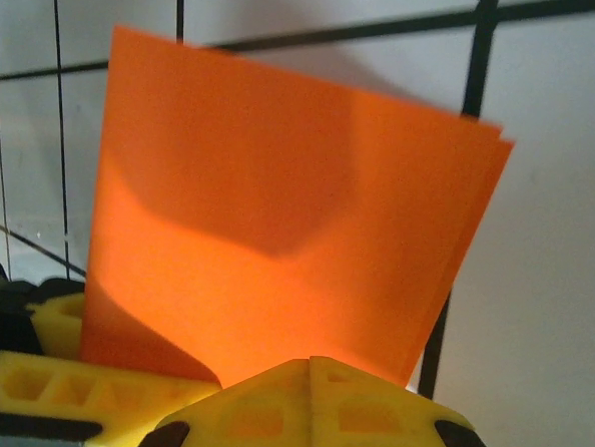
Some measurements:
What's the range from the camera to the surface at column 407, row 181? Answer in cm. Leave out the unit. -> 8.7
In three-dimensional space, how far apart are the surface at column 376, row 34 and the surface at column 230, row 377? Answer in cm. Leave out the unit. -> 9.8
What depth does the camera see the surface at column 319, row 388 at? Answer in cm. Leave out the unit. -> 7.3
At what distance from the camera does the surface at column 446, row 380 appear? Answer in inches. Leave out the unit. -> 3.5
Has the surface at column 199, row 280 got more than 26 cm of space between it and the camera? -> no
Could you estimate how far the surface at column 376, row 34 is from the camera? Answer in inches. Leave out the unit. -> 3.6
